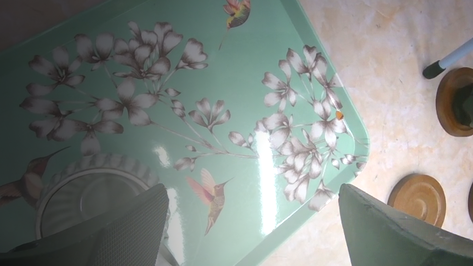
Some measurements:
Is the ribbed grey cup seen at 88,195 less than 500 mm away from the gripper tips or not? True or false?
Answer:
True
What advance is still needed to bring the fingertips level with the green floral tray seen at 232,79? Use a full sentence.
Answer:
The gripper's remaining advance to be level with the green floral tray seen at 232,79 is 193 mm.
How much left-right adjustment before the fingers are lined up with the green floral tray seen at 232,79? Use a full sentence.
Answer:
The side offset from the fingertips to the green floral tray seen at 232,79 works out to 23 mm to the left.
